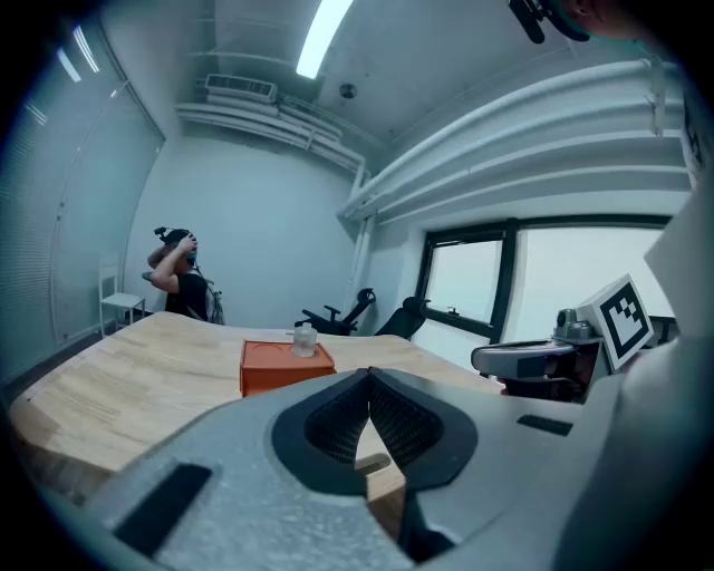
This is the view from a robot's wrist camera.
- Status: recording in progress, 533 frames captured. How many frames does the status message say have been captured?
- The status message says 533 frames have been captured.
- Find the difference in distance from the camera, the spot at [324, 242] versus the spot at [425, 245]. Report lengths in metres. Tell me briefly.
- By about 0.54 m.
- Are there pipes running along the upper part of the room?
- Yes, there are.
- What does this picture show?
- A wide-angle view past a gripper's jaws shows a room with a wooden table, windows, chairs and a person with raised arms.
